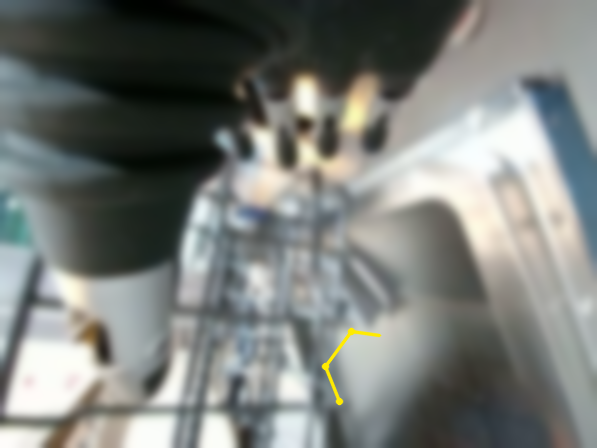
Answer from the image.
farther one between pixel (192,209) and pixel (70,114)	pixel (192,209)
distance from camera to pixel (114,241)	2.7 inches
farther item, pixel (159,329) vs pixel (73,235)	pixel (159,329)
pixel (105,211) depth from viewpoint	2.5 inches
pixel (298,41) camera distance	2.6 inches
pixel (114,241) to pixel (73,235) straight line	0.3 inches
